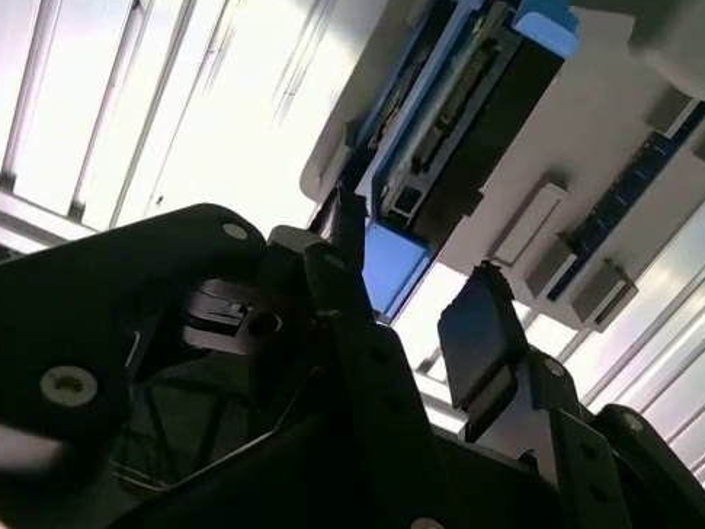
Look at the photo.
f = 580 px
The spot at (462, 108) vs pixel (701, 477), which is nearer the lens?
spot at (462, 108)
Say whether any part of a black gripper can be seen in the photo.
Yes, black gripper parts are visible in the foreground.
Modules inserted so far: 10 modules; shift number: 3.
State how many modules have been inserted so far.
10 modules
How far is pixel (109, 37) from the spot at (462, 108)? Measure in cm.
22.3
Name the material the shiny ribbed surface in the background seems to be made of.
Metal
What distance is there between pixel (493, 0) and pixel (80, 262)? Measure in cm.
13.4
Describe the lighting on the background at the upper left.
Very bright, with washed-out glare
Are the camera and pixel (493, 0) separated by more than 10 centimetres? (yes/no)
yes
